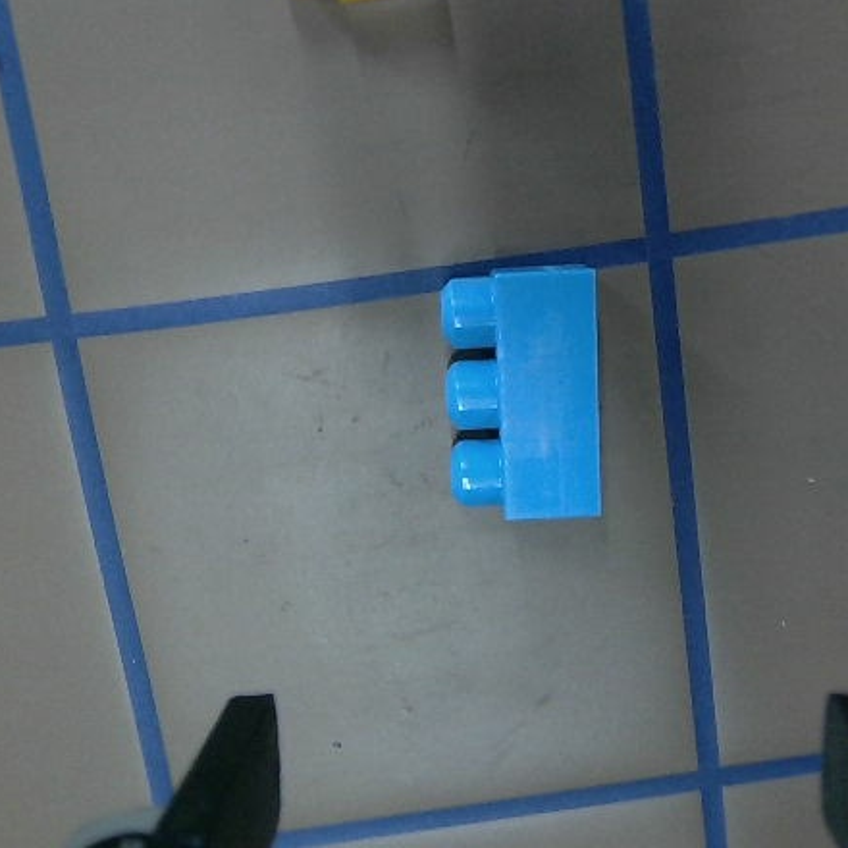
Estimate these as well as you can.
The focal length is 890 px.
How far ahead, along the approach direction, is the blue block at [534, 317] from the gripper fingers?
About 7.0 in along the axis.
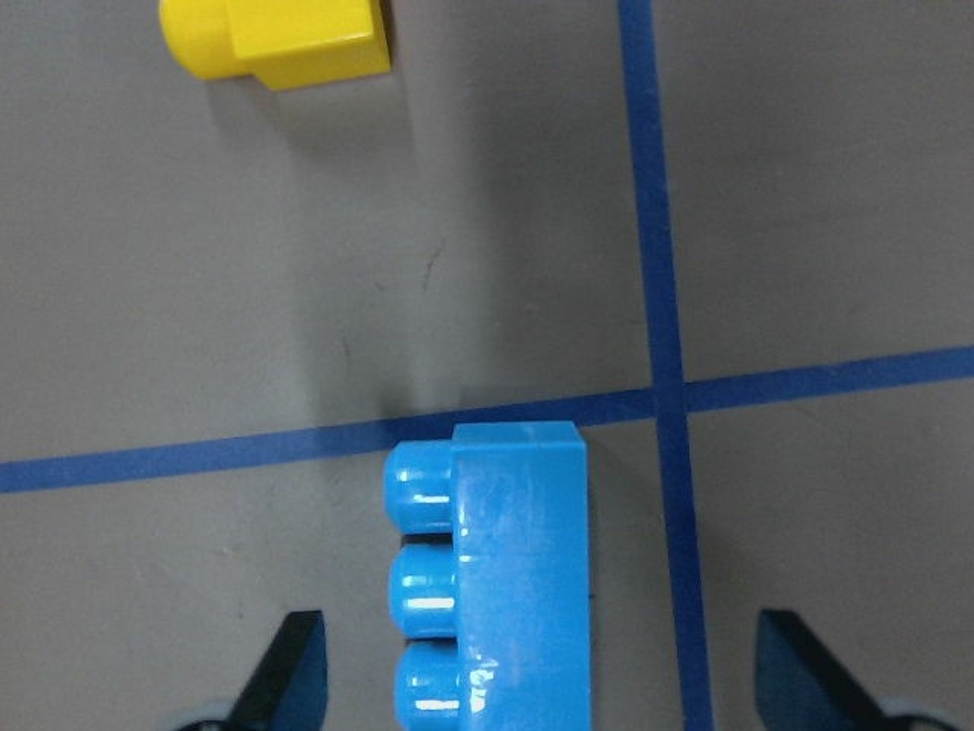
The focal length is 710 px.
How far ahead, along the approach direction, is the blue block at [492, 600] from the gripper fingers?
About 1.5 in along the axis.
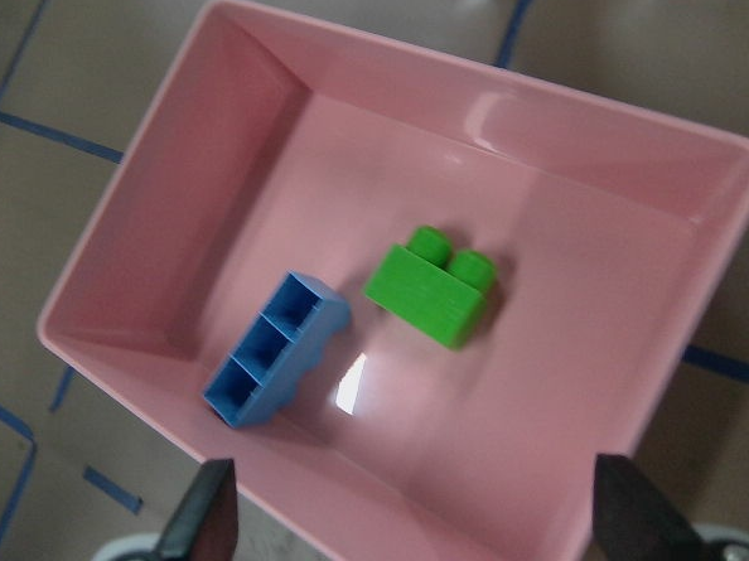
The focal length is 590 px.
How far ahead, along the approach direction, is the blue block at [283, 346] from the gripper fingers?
About 8.5 in along the axis.
